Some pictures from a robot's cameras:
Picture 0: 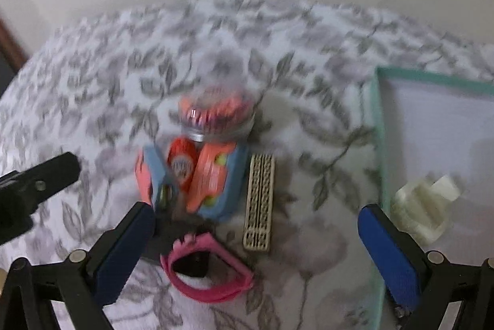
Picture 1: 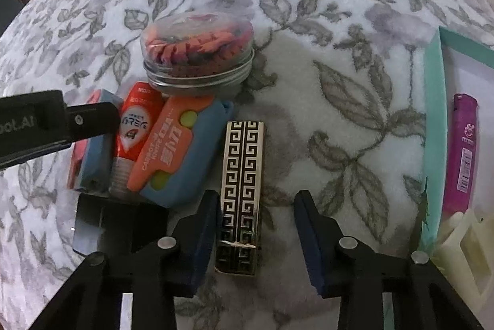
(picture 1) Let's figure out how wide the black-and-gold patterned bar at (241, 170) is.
2.0 centimetres
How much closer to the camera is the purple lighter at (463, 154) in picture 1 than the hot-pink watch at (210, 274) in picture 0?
6.7 centimetres
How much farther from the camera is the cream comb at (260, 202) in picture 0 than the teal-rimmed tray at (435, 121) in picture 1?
7.5 centimetres
